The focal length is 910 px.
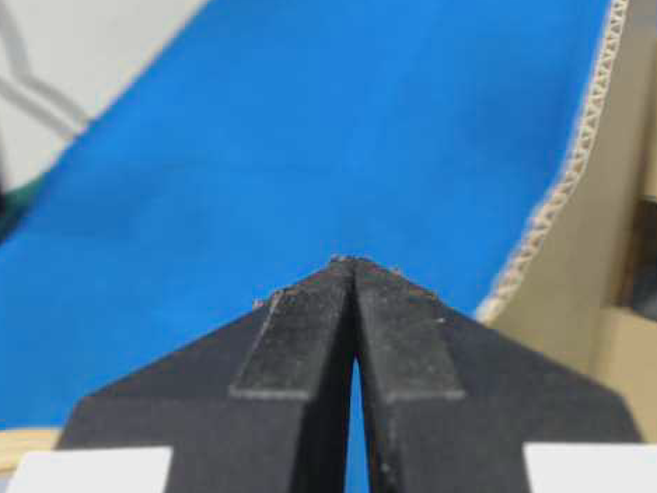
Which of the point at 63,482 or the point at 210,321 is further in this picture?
the point at 210,321

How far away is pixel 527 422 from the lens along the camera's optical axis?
0.291ft

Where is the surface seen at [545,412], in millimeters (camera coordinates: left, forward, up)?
(-22, 91, -17)

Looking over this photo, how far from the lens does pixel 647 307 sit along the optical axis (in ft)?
0.92

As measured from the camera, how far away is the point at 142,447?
8.7 centimetres

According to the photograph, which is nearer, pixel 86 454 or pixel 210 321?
pixel 86 454

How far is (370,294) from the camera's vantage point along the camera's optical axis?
5.39 inches

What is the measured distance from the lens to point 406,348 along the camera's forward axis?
0.11 metres

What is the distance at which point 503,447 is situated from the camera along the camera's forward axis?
8.4 centimetres

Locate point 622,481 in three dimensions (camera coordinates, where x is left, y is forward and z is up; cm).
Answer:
(-2.6, 7.9, -2.1)

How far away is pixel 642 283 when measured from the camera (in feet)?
0.94

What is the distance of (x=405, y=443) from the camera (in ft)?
0.28

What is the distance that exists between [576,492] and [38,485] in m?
0.05

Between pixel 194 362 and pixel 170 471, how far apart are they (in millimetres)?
29

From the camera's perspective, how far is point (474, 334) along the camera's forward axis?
0.386 feet

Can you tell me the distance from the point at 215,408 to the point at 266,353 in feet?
0.06

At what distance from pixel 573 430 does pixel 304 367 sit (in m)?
0.03

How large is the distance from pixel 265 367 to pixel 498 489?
3.6cm

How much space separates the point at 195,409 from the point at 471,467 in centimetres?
3.0

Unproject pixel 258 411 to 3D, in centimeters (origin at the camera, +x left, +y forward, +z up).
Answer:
(0.7, 9.6, -1.7)
